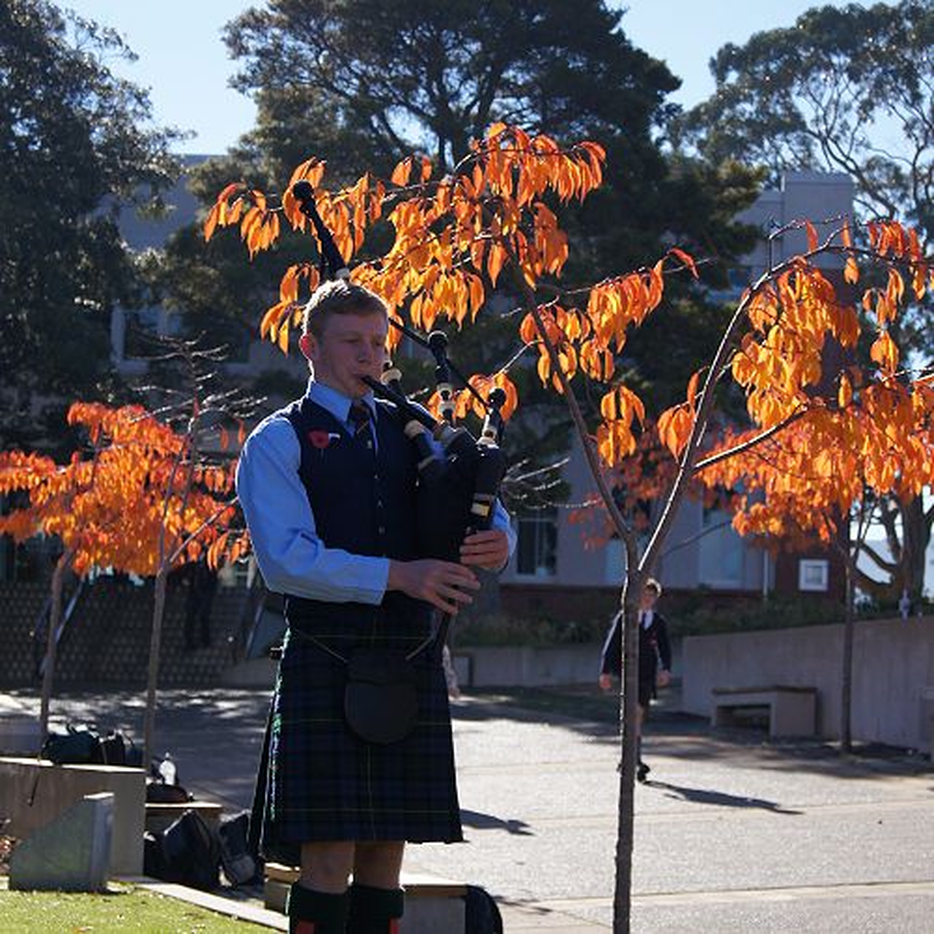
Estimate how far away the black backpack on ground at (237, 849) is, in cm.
1400.8
